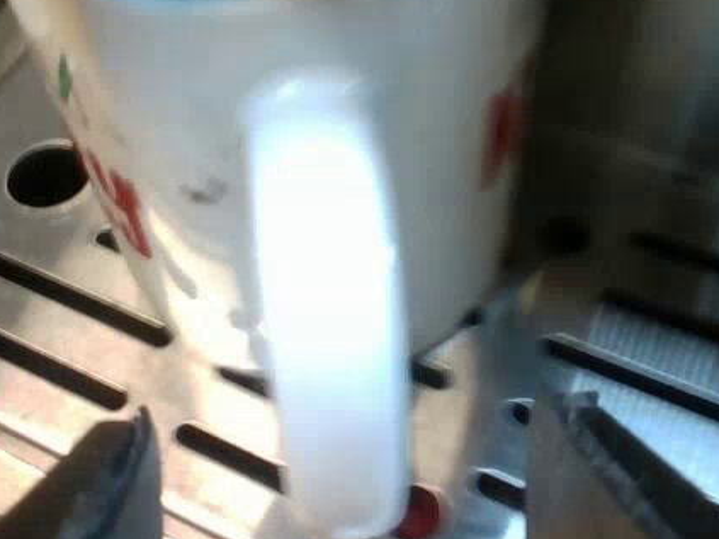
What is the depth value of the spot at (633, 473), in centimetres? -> 10.8 centimetres
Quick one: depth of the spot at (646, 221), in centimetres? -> 22.5 centimetres
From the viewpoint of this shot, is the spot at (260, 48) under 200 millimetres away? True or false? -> true
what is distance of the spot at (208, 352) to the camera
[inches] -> 8.1 inches
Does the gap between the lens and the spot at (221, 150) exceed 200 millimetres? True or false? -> false
